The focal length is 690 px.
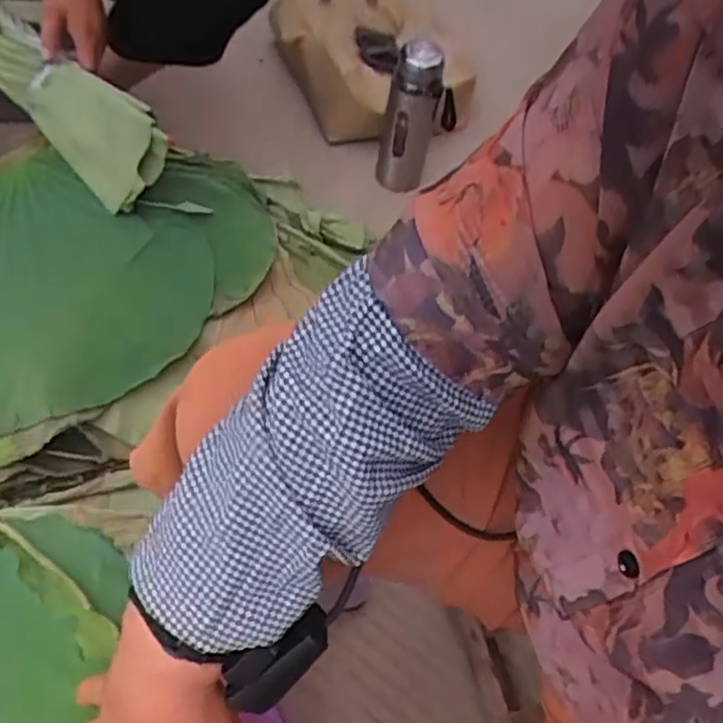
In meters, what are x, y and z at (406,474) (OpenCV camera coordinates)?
(0.024, 0.059, 0.359)

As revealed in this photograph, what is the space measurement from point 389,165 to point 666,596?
3.273 feet

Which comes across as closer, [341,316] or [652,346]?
[652,346]

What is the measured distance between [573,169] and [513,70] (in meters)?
1.136

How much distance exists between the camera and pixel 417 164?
3.895ft

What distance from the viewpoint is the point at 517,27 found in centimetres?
123.5

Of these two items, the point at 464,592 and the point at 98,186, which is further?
the point at 98,186

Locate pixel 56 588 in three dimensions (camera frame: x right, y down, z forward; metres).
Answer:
(-0.246, 0.184, 0.559)

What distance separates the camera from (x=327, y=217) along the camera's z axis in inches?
43.36

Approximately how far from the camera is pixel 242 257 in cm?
100.1

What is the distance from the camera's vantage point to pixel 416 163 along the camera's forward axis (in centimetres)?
118.6

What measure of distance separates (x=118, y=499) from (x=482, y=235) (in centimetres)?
71.6

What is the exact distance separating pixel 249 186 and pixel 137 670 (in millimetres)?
753

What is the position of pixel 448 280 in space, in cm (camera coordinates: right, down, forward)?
(3.8, -3.6, 30.6)

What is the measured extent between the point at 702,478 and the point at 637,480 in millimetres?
39

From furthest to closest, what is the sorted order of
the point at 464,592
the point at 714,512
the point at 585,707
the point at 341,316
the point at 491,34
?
the point at 491,34
the point at 464,592
the point at 585,707
the point at 341,316
the point at 714,512

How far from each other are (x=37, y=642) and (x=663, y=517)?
473 millimetres

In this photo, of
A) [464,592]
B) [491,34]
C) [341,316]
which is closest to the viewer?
[341,316]

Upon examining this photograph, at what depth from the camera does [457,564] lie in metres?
0.494

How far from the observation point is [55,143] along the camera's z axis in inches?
37.16

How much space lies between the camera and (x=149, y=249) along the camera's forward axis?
3.131 feet

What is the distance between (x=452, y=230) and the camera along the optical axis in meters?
0.312
